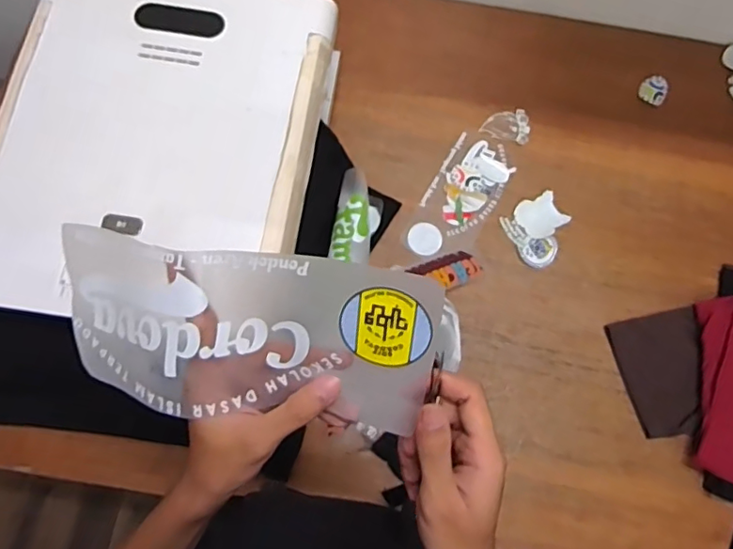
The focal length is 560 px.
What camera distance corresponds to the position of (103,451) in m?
0.752

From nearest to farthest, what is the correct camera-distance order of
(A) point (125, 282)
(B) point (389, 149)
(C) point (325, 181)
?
(A) point (125, 282) → (C) point (325, 181) → (B) point (389, 149)

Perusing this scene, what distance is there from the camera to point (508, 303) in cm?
85.4

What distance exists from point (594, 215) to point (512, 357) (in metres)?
0.276

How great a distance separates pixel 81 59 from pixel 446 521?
2.409ft

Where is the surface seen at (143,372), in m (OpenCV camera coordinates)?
(-0.138, 0.061, 0.343)

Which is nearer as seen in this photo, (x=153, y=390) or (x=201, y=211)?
(x=153, y=390)

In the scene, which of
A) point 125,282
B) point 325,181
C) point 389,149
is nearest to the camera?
point 125,282

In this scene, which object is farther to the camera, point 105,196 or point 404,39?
point 404,39

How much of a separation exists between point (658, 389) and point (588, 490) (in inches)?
7.38

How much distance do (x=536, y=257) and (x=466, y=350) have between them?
0.630ft

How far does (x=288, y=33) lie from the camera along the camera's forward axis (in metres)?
0.762

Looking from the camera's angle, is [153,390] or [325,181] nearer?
[153,390]

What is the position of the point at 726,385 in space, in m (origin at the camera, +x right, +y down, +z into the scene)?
(0.514, 0.159, 0.794)

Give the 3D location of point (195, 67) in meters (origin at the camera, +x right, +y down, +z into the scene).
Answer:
(-0.230, -0.279, 0.749)

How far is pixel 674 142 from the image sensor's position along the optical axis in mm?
949

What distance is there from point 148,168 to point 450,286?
1.463ft

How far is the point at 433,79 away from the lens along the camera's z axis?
38.05 inches

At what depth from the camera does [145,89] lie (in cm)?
74.2

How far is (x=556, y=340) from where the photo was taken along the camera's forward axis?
0.840m

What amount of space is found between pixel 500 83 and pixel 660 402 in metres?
0.579

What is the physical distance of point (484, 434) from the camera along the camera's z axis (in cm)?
33.3

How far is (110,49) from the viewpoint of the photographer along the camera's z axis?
0.744 meters
